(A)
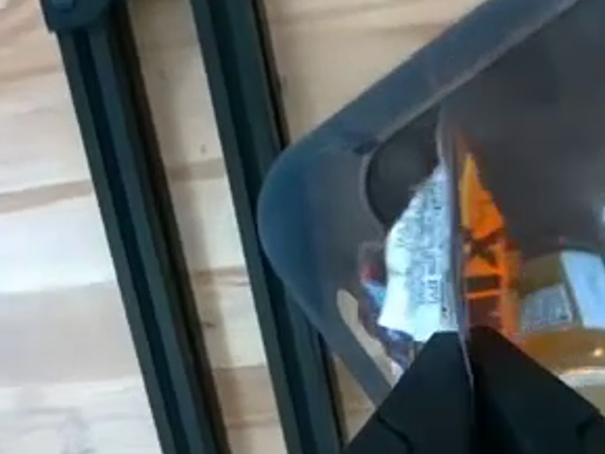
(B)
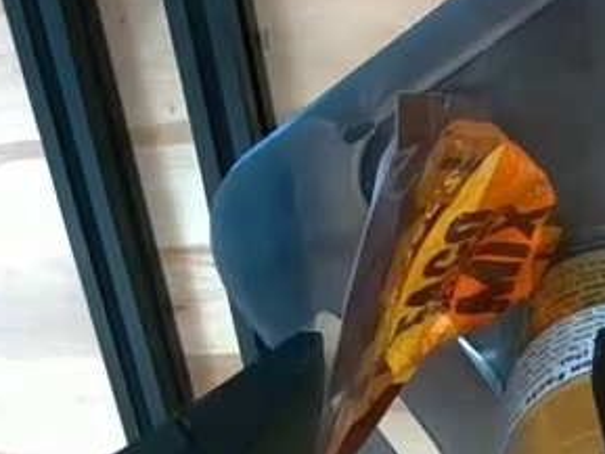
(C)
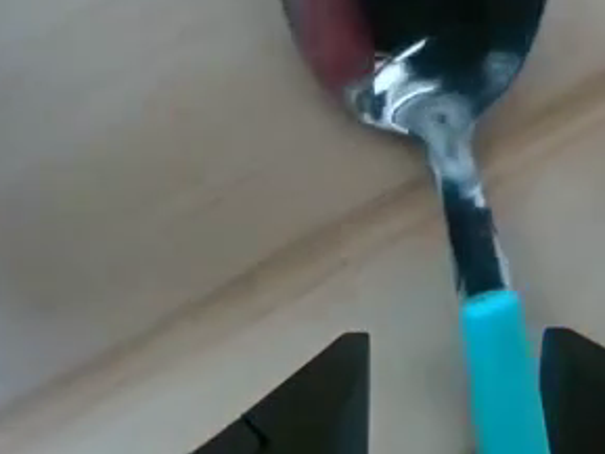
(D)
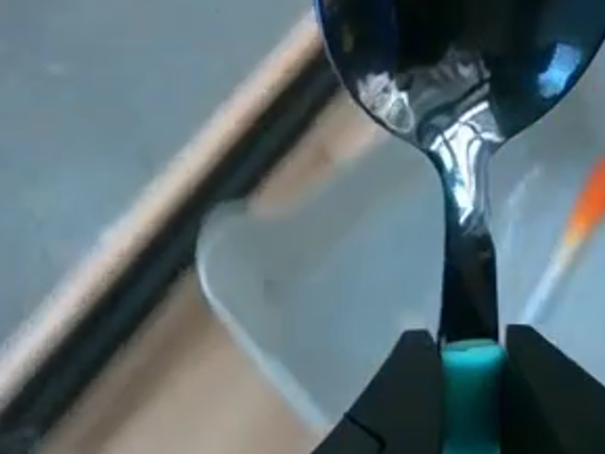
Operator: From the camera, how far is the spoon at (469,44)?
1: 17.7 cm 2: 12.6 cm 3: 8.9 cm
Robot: 3
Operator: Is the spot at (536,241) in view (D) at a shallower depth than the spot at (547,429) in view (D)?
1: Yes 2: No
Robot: 2
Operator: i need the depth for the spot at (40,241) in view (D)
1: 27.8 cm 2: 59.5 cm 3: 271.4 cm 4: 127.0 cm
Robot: 4
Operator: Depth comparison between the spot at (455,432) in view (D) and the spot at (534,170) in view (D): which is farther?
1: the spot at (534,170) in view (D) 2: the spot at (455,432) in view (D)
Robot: 1
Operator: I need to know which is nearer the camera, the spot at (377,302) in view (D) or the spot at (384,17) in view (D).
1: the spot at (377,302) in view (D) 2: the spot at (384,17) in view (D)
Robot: 2
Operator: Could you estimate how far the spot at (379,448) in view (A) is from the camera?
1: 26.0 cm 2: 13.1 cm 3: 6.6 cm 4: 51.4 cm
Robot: 3
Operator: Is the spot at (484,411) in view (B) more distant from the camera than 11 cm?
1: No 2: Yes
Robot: 2
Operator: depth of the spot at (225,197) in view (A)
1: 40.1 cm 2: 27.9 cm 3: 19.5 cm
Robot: 2
